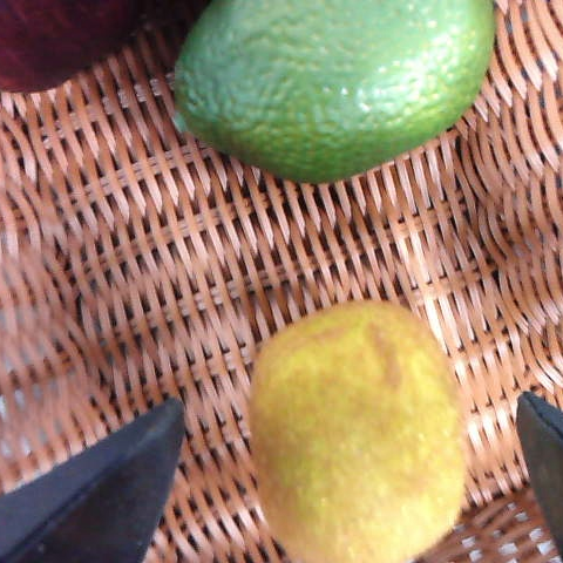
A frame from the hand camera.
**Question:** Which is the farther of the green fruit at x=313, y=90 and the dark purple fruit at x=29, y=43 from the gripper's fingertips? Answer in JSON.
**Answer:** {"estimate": "dark purple fruit"}

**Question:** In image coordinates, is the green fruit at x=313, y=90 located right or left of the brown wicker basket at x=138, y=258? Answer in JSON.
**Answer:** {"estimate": "right"}

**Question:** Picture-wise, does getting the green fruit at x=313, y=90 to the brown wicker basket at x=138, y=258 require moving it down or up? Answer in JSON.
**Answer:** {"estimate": "down"}

